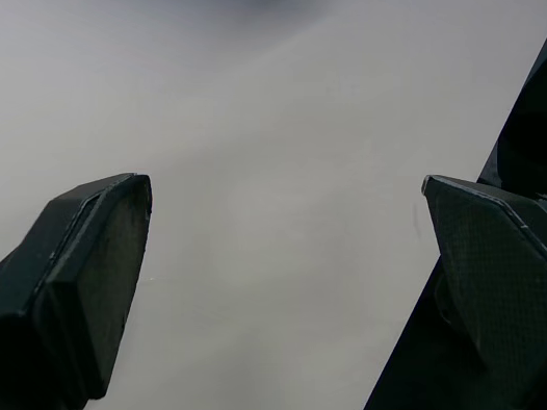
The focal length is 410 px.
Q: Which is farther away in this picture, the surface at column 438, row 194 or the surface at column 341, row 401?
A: The surface at column 341, row 401
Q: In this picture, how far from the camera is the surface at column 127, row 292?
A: 81 mm
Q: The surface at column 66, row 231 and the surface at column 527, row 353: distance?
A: 76 mm
